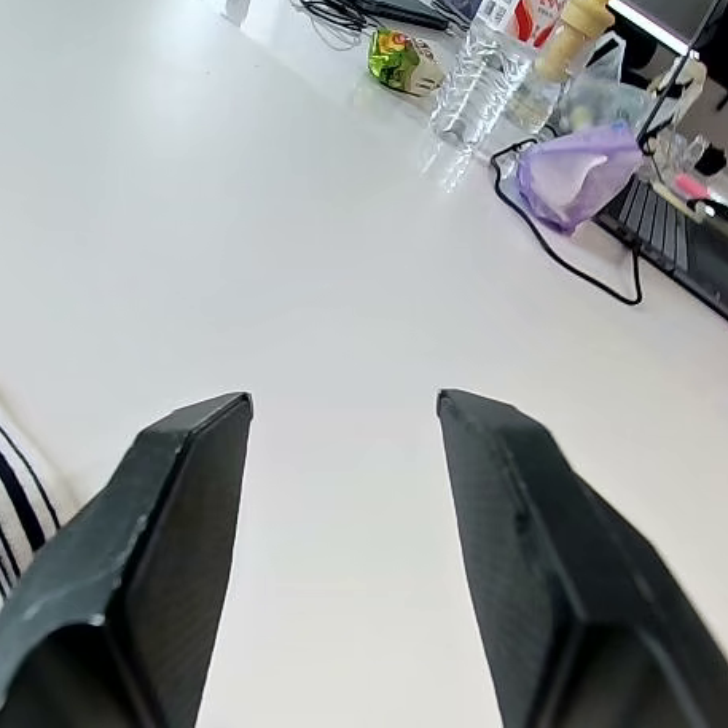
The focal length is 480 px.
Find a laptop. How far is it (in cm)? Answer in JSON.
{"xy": [408, 11], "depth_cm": 81.5}
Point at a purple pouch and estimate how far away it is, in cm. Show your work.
Position in the image: (571, 174)
Edges: (568, 136), (594, 214)
Size in the image = √((594 - 568)² + (214 - 136)²) = 82 px
Real size ≈ 7.8 cm
Depth = focal length × real size / size in the image = 480 × 7.8 / 82 = 45.7 cm
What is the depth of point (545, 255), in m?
0.433
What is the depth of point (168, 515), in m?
0.062
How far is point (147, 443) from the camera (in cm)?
7.4
